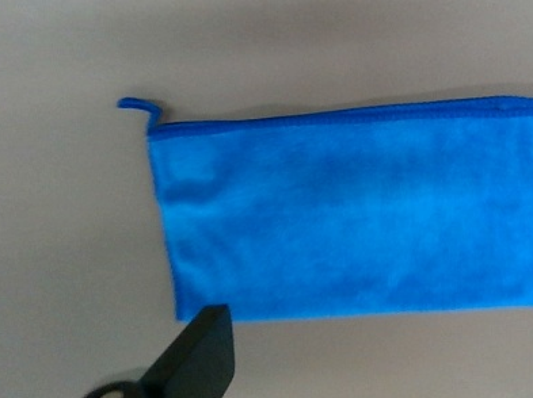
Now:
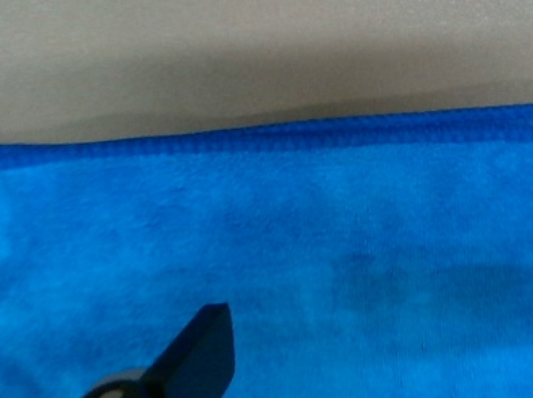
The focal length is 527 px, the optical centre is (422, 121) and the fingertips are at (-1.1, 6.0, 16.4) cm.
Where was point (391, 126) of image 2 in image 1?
[412, 110]
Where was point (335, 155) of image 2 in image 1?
[383, 124]
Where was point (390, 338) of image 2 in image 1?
[411, 219]
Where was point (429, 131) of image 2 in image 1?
[432, 112]
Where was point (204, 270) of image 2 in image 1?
[314, 185]
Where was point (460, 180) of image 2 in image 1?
[448, 137]
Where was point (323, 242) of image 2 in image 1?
[377, 170]
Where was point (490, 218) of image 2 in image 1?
[464, 156]
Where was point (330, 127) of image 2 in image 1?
[380, 111]
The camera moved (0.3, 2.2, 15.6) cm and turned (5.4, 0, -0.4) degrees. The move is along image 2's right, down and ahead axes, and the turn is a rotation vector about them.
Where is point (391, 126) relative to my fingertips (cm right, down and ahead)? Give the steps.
Match in image 1: (412, 110)
Lens distortion: small
Corrected for the turn = (412, 110) rotated by (-5.4, 0, 0.4) degrees = (412, 160)
Disparity in y = 160 − 126 = 34 px
Pixels from centre = 160 − 121 = 39 px
Depth = (focal length × move down − pixels from centre × move ahead) ÷ disparity = (527 × 2.2 − 39 × 15.6) ÷ 34 = (1159.4 − 608.4) ÷ 34 = 551 ÷ 34 = 16.2 cm
Right of the camera = (x − centre x) × depth ÷ focal length = (391 − 422) × 16.2 ÷ 527 = -1.0 cm
Down from the camera = (y − centre y) × depth ÷ focal length = (126 − 121) × 16.2 ÷ 527 = 0.2 cm
From the fingertips = (right, down, depth) − fingertips = (-1.0, 0.2, 16.2) − (-1.1, 6.0, 16.4) = (0.1, -5.8, -0.2) cm
Between the fingers? no
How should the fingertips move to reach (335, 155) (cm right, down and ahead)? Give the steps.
Match in image 1: (383, 124)
Lens distortion: small
Corrected for the turn = (383, 124) rotated by (-5.4, 0, 0.4) degrees = (383, 174)
Disparity in x = 383 − 335 = 48 px
Pixels from centre = 383 − 422 = -39 px
Depth = (focal length × move right − pixels from centre × move ahead) ÷ disparity = (527 × 0.3 − (-39) × 15.6) ÷ 48 = (158.1 − (-608.4)) ÷ 48 = 766.5 ÷ 48 = 16.0 cm
Right of the camera = (x − centre x) × depth ÷ focal length = (335 − 422) × 16.0 ÷ 527 = -2.6 cm
Down from the camera = (y − centre y) × depth ÷ focal length = (155 − 121) × 16.0 ÷ 527 = 1.0 cm
From the fingertips = (right, down, depth) − fingertips = (-2.6, 1.0, 16.0) − (-1.1, 6.0, 16.4) = (-1.5, -5.0, -0.4) cm
Between the fingers? no
